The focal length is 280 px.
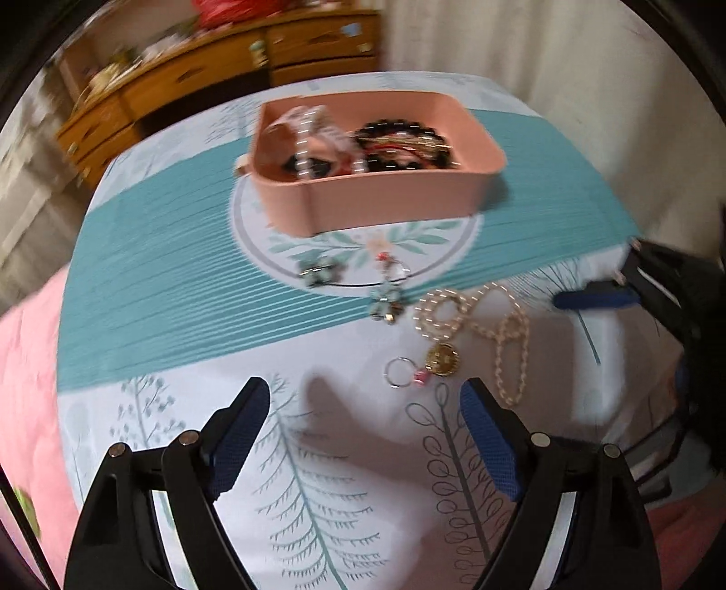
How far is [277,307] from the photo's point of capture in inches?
6.45

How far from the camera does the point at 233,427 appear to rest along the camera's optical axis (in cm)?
8.0

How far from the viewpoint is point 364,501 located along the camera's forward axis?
12.1cm

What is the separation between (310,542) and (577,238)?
0.993 feet

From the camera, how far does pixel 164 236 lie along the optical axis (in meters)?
0.188

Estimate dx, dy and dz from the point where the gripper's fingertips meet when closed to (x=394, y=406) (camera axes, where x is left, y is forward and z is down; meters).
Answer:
(-0.018, 0.011, 0.018)

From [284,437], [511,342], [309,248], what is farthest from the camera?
[309,248]

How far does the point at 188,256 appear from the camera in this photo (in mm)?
179

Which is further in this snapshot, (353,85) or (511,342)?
(353,85)

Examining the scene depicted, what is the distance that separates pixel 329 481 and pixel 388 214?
0.543ft

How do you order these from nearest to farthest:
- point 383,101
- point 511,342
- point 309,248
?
point 511,342 < point 309,248 < point 383,101

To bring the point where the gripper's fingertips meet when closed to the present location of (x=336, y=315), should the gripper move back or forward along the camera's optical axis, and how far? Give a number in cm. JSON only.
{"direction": "forward", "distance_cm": 3.1}

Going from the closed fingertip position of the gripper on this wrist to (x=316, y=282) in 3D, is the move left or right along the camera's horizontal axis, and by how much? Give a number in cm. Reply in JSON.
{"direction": "left", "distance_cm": 2.7}

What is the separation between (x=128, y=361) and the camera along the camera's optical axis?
0.147 meters

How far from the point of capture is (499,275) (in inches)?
6.82

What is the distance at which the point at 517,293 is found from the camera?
16.8 centimetres

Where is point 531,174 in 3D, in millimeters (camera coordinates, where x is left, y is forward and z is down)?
(-171, 220, -133)

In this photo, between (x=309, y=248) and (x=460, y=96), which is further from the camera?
(x=460, y=96)

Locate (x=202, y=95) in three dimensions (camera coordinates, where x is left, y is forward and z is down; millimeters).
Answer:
(503, 580, -669)

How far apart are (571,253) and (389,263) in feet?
0.521

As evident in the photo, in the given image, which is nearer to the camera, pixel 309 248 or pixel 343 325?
pixel 343 325

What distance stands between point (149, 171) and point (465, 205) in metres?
0.339

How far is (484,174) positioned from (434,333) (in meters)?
0.106

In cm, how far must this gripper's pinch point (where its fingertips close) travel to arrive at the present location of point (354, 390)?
1.8

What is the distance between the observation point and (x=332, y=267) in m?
0.174

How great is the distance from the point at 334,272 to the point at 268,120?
155 mm

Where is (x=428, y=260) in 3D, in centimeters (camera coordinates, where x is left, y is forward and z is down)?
(-4.3, 17.7, -3.1)
